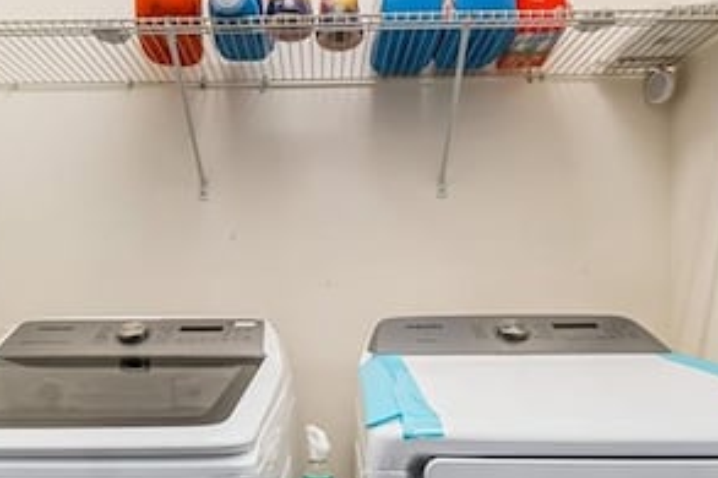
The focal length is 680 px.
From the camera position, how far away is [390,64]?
181 centimetres

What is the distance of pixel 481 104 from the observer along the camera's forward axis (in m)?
1.93

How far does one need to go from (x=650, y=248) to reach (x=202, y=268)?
3.98 feet

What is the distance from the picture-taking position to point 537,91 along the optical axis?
194 centimetres

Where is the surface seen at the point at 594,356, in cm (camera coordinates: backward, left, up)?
(-149, -51, -26)

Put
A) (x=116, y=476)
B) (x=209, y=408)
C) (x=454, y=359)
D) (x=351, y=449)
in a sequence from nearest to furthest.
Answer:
(x=116, y=476)
(x=209, y=408)
(x=454, y=359)
(x=351, y=449)

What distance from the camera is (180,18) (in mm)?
1507

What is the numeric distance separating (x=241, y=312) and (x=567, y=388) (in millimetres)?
1003

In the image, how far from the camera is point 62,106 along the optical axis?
6.18 feet

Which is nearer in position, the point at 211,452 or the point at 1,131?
the point at 211,452

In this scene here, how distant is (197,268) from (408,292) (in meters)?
0.58

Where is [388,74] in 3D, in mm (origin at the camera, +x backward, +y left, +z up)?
(-1877, -69, 410)

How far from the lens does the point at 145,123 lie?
189cm

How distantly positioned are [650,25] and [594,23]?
16 cm

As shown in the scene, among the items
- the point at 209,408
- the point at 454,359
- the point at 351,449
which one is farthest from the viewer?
the point at 351,449

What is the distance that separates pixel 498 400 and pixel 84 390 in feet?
2.14

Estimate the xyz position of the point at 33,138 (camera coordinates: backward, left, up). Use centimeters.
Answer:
(-187, 89, 26)

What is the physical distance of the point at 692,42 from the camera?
1.71 metres

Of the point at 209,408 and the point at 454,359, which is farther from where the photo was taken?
the point at 454,359

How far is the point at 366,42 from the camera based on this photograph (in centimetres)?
175

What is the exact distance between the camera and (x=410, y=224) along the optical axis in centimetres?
189

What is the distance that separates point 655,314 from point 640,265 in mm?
139

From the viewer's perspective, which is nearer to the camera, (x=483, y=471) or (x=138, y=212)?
(x=483, y=471)
